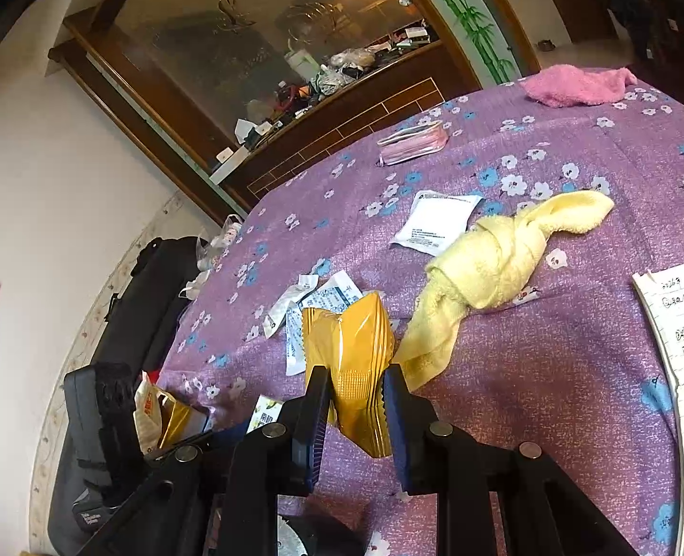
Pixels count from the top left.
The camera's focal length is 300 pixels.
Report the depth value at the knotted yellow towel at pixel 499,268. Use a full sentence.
The scene depth at the knotted yellow towel at pixel 499,268 is 5.6 in.
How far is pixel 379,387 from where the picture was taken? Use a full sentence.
Seen from the camera, pixel 379,387 lies at a depth of 4.2 in.
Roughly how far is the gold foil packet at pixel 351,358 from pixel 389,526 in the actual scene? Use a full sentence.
The vector from the gold foil packet at pixel 351,358 to pixel 389,526 has a length of 4.0 in.
